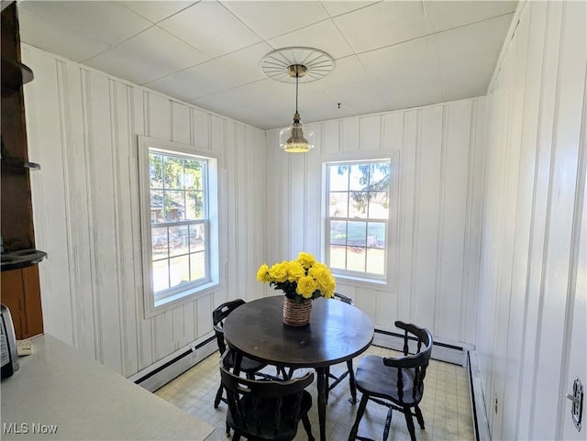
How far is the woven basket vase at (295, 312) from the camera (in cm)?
192.5
